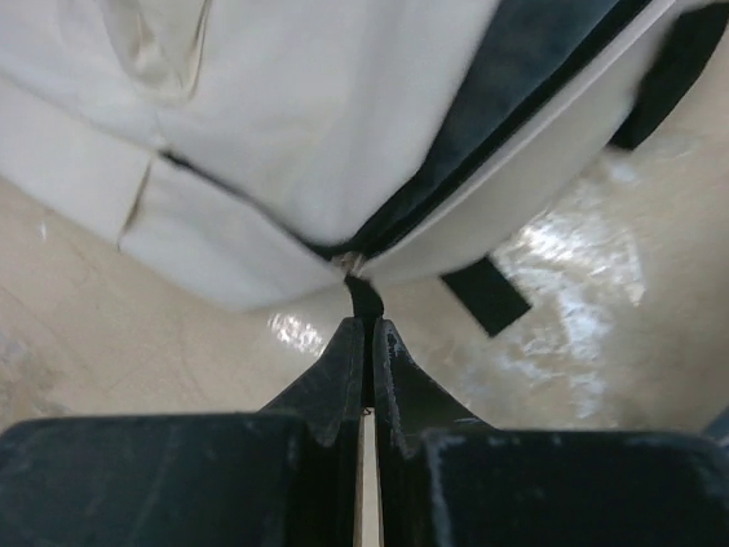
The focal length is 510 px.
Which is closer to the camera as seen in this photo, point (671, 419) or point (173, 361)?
point (671, 419)

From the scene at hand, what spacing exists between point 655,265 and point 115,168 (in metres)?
0.251

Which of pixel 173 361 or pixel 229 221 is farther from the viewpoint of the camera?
pixel 173 361

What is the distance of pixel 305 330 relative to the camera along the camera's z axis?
261 millimetres

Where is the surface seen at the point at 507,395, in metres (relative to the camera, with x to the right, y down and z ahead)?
(0.067, 0.057, 0.238)

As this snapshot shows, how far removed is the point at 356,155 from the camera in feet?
0.593

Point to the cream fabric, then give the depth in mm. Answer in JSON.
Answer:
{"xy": [340, 80], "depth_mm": 184}

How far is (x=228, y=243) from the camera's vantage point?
0.717 feet

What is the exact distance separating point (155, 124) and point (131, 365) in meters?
0.136

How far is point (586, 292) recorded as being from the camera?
23.1cm

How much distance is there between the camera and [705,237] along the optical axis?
8.66 inches

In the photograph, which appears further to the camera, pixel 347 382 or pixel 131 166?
pixel 131 166

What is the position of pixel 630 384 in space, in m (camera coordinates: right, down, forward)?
(0.120, 0.050, 0.226)

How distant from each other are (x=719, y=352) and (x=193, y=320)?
25.4cm

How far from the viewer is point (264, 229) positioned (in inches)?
8.02

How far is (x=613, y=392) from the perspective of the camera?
0.227 meters

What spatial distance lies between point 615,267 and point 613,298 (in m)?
0.014

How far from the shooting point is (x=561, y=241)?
0.766 ft
